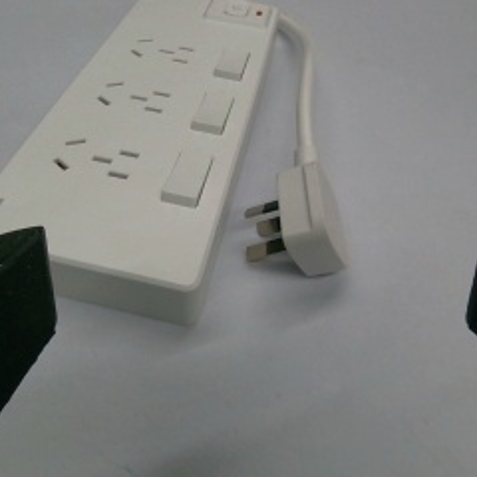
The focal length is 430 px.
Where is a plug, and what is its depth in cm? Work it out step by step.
Location: (305, 231)
Edges: (293, 168), (297, 263)
Size in the image = √((297 - 293)² + (263 - 168)²) = 95 px
True size ≈ 3.6 cm
Distance from the camera = focal length · true size / size in the image = 430 · 3.6 / 95 = 16.3 cm
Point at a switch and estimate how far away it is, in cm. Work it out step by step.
Location: (187, 177)
Edges: (172, 173), (204, 184)
Size in the image = √((204 - 172)² + (184 - 173)²) = 34 px
True size ≈ 1.3 cm
Distance from the camera = focal length · true size / size in the image = 430 · 1.3 / 34 = 16.4 cm
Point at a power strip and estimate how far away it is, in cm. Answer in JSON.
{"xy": [120, 173], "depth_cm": 16.8}
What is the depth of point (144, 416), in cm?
13.6
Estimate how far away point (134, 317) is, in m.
0.16
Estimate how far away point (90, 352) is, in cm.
14.8
